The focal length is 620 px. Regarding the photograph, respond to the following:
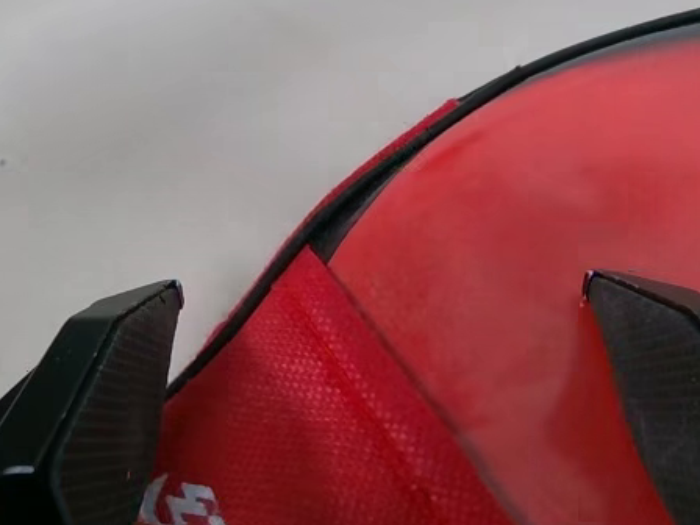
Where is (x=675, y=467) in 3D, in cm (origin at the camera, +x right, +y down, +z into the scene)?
(4.2, 2.6, 8.1)

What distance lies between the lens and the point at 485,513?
89mm

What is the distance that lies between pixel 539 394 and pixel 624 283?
0.071 ft

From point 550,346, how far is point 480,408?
16 mm

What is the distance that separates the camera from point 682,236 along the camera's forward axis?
108 millimetres

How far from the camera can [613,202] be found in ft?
0.370

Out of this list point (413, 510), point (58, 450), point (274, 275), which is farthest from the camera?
point (274, 275)

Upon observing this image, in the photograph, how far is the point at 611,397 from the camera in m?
0.096

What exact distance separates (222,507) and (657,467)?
0.062 meters

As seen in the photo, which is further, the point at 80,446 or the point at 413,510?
the point at 413,510

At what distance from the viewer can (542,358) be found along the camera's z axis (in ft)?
0.334

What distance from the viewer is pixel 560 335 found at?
0.104 m

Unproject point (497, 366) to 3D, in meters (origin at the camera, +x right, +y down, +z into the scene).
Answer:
(0.024, 0.017, 0.102)

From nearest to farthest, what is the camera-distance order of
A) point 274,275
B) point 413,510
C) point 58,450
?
1. point 58,450
2. point 413,510
3. point 274,275

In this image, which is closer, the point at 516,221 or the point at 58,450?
the point at 58,450

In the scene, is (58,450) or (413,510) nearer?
(58,450)

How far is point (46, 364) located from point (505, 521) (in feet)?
0.213

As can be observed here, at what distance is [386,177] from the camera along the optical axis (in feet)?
0.442

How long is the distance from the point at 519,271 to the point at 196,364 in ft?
0.198

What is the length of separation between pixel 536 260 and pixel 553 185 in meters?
0.016

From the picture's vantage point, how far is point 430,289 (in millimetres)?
108

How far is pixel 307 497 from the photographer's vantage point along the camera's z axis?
9.6cm

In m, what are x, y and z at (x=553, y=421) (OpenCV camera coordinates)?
(0.031, 0.024, 0.097)
